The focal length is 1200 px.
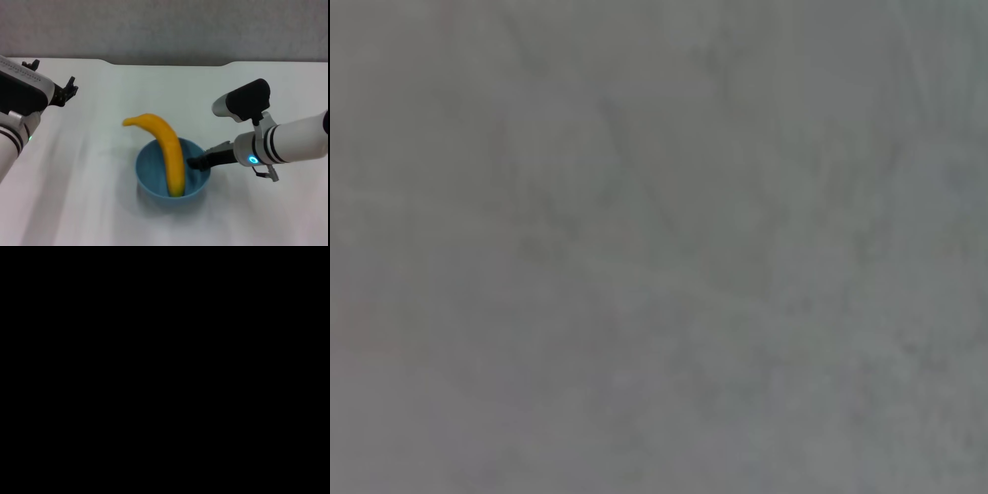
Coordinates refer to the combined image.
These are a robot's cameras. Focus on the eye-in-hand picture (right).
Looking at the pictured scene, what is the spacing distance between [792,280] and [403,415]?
15.5cm

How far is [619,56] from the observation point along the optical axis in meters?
0.433

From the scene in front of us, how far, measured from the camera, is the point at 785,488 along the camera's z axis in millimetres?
478

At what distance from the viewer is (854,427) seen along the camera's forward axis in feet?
1.568

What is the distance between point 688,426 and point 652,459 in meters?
0.019

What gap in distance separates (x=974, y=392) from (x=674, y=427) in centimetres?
12.1

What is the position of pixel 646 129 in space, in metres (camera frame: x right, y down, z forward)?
(-0.004, -0.043, 0.440)

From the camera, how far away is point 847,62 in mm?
447

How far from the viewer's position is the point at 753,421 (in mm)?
470

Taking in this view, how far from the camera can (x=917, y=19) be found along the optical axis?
44.8 cm

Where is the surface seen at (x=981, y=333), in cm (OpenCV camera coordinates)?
(12.6, 3.4, 47.9)

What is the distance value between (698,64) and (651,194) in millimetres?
51

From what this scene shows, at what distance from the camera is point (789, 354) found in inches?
18.40

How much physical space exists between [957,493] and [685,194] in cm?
16.7

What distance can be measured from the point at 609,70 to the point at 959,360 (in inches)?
7.09

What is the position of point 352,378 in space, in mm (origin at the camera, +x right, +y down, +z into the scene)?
(-112, 48, 438)

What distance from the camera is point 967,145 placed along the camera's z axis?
18.18 inches

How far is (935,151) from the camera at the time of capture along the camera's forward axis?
1.510ft
